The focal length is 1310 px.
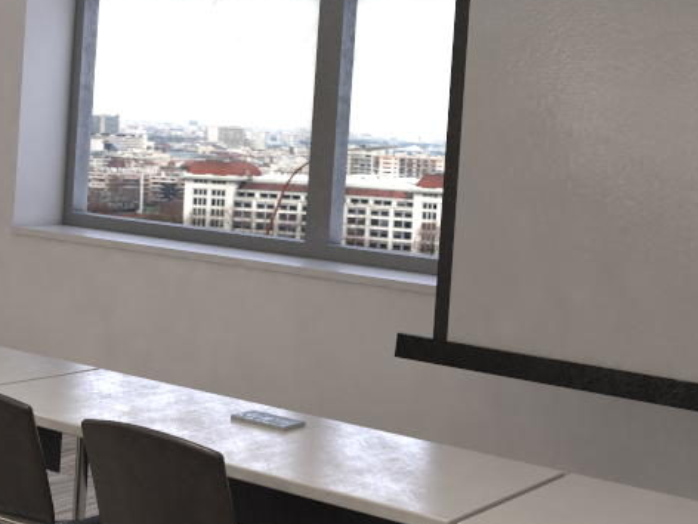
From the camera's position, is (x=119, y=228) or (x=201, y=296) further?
(x=119, y=228)

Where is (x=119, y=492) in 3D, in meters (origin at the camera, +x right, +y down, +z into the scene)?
(-0.48, 0.48, 2.75)

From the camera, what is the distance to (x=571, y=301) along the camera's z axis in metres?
4.66

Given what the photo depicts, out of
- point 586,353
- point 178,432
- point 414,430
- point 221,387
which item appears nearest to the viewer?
point 178,432

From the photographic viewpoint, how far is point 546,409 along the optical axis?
543 cm

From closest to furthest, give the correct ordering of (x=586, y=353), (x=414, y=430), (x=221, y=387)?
(x=586, y=353), (x=414, y=430), (x=221, y=387)

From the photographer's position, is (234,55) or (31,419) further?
(234,55)

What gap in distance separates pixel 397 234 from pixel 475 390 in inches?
38.6

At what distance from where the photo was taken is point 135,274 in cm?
660

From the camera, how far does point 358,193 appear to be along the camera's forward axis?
636 centimetres

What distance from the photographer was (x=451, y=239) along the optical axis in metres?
4.90

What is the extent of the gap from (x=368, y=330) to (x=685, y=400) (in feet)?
5.74

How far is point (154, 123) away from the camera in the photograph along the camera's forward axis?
23.1ft

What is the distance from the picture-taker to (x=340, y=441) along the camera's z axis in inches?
131

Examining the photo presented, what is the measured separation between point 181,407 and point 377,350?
236 centimetres

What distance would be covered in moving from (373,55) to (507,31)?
63.5 inches

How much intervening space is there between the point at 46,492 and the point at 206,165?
13.4ft

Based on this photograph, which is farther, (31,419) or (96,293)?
(96,293)

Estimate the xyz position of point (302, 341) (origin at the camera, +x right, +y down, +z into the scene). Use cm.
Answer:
(-22, 36, 606)

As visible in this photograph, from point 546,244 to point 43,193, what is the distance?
350 centimetres

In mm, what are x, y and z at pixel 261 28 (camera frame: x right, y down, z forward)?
(-449, -1189, 6625)

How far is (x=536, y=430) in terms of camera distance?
5.46 metres

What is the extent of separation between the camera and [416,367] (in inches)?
226
